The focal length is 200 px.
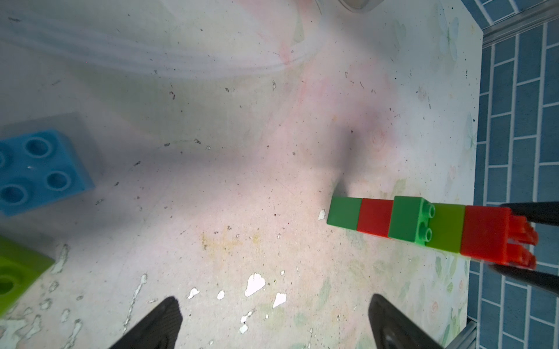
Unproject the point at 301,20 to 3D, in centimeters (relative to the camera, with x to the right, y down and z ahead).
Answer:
(2.8, -15.6, 19.6)

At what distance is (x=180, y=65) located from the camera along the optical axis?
14.2 centimetres

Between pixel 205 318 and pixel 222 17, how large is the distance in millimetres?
227

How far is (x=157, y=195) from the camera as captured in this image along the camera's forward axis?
138 millimetres

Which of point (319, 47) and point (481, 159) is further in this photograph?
point (481, 159)

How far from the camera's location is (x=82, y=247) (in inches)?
4.69

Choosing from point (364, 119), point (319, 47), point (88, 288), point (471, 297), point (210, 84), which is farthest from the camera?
point (471, 297)

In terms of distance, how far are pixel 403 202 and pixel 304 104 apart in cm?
12.4

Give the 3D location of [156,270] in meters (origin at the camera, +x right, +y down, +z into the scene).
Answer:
(-0.084, 0.056, 0.140)

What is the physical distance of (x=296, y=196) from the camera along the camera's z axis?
201mm

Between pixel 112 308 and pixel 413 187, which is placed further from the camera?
pixel 413 187

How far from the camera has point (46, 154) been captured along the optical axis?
0.318 feet

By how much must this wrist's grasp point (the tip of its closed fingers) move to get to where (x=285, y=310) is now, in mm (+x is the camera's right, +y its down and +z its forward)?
(12, 68, 105)

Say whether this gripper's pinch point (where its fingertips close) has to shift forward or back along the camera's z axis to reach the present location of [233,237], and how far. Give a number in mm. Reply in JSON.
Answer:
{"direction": "forward", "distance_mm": 73}

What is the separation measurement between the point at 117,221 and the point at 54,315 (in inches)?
2.27

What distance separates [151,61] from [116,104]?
0.036m

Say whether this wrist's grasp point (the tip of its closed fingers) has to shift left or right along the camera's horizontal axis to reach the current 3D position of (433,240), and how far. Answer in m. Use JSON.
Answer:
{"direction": "right", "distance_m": 0.122}

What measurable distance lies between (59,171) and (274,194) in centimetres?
14.1

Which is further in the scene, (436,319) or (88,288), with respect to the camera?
(436,319)

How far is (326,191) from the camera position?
0.731 feet

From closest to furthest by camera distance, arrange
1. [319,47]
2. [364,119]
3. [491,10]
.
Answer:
[319,47]
[364,119]
[491,10]

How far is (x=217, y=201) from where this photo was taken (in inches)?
6.30

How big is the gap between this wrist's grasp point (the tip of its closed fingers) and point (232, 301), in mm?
93

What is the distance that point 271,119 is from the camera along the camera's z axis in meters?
0.183

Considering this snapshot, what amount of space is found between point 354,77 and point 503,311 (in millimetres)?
700

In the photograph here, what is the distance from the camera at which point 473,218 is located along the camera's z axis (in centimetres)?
13.8

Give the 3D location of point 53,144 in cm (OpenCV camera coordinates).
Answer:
(-11.2, -2.0, 9.9)
